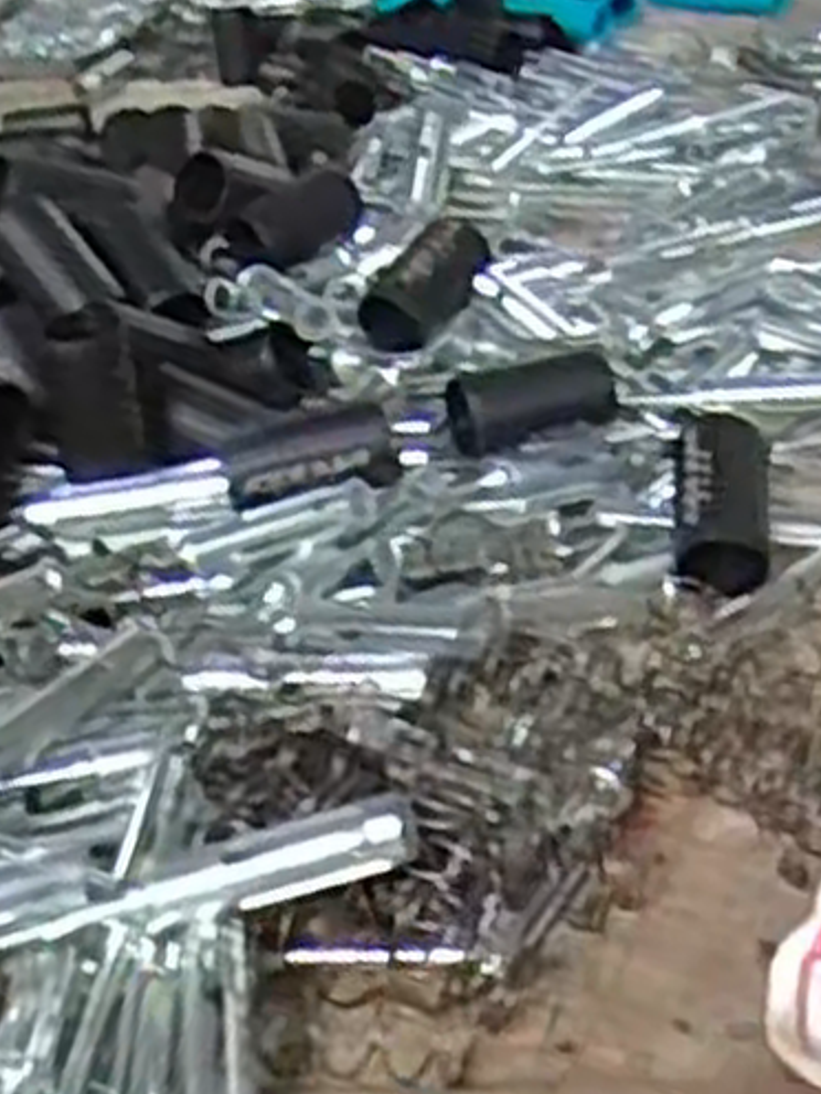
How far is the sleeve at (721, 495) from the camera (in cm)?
59.1
